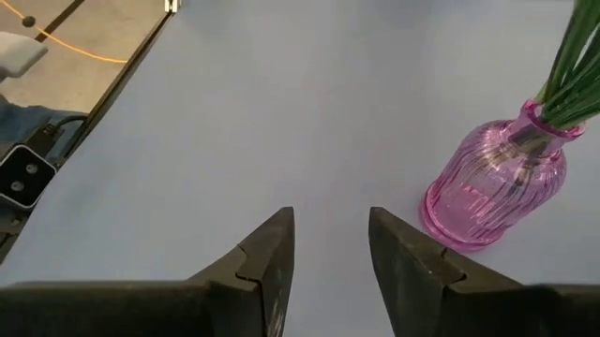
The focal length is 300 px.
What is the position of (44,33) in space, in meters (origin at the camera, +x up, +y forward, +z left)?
(0.790, 1.729, 1.501)

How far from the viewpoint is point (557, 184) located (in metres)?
0.17

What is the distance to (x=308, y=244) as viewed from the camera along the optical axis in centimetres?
25.1

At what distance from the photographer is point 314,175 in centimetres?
28.8

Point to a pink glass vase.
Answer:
[497,191]

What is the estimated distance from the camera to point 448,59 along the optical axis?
376mm

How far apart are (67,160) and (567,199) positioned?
47.7 cm

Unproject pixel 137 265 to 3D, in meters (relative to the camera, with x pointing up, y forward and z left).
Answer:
(-0.078, 0.243, 0.135)

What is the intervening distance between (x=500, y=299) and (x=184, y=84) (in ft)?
1.24

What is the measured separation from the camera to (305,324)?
0.721 ft

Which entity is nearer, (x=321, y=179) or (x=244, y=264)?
(x=244, y=264)

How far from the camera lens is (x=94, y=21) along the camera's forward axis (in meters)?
1.82

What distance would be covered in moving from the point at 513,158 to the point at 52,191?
372 mm

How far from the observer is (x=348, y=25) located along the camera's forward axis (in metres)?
0.41

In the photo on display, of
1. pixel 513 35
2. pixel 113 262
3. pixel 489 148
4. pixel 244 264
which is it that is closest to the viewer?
pixel 244 264

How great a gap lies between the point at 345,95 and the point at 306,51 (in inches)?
3.65

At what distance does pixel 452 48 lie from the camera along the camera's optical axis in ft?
1.27

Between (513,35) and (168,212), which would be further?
(513,35)
